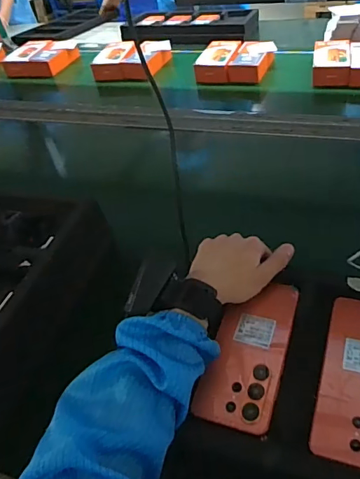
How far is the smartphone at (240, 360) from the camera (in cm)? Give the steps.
Opposite edges: (274, 283), (235, 429)
Physical size parallel to the image plane ≈ 15.8 cm
Size in the image = sqrt((274 - 235)^2 + (429 - 283)^2) = 151 px
Focal length ≈ 430 px
Depth = focal length * physical size / size in the image = 430 * 15.8 / 151 = 45.0 cm
